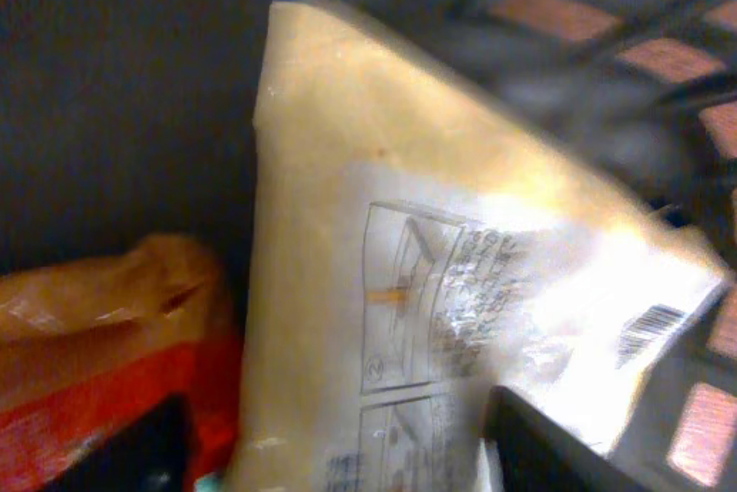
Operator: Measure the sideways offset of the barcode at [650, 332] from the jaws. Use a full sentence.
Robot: The side offset from the fingertips to the barcode at [650, 332] works out to 3.3 in right.
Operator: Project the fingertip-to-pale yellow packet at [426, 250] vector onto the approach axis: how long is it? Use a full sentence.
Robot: Ignoring sideways offset, the pale yellow packet at [426, 250] is ahead of the fingertips along the gripper's axis by 0.4 in.
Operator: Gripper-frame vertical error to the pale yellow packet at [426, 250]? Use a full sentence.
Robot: From the hand camera's perspective, the pale yellow packet at [426, 250] is offset from the gripper centerline by 1.3 in up.
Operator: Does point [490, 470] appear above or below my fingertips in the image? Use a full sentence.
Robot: Point [490, 470] appears below the fingertips in the image.
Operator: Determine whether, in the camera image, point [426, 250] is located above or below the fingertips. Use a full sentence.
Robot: In the camera image, point [426, 250] is above the fingertips.
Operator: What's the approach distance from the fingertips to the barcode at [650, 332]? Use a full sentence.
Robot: The remaining forward travel before the fingers are even with the barcode at [650, 332] is 1.2 in.
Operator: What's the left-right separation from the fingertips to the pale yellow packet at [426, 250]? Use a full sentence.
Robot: The sideways correction needed to align the end effector with the pale yellow packet at [426, 250] is 0.7 in right.
